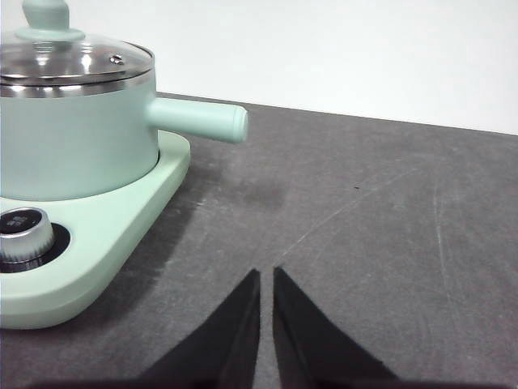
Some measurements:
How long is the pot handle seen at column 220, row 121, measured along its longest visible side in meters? 0.083 m.
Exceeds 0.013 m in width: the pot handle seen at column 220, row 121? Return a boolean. True
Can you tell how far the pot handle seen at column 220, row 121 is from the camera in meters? 0.295 m.
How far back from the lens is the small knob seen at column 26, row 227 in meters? 0.221 m.
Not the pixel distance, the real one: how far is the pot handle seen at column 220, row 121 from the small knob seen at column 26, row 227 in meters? 0.152 m.
